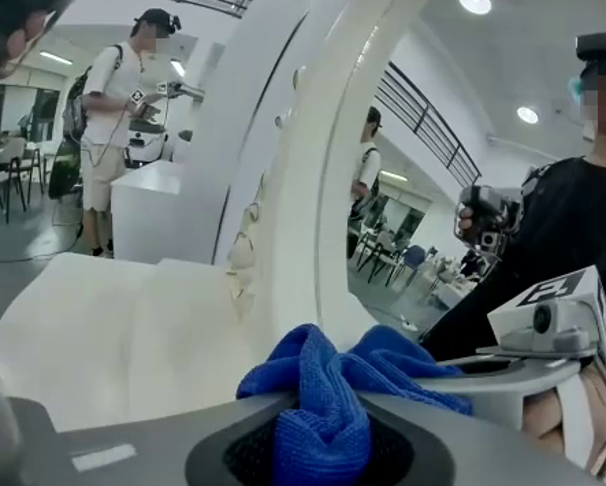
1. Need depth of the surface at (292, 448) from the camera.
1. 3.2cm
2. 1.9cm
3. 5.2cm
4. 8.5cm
3.
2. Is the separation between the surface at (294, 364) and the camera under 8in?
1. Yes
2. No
1.
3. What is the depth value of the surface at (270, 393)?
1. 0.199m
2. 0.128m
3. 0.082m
3.
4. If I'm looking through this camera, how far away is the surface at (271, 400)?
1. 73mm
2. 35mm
1.
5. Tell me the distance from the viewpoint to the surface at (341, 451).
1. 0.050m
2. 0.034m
1.
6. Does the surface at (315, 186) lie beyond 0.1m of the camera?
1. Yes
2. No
1.
